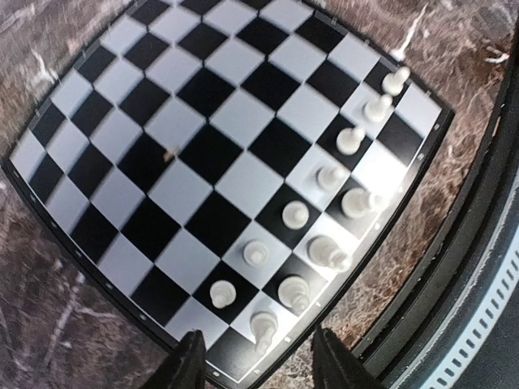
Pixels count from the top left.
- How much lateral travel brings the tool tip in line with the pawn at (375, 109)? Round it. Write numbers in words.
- three inches to the right
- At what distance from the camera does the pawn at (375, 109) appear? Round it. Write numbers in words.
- seven inches
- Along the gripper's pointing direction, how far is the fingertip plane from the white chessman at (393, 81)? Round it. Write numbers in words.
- five inches
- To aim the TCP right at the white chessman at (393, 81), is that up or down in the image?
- up
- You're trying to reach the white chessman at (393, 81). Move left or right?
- right
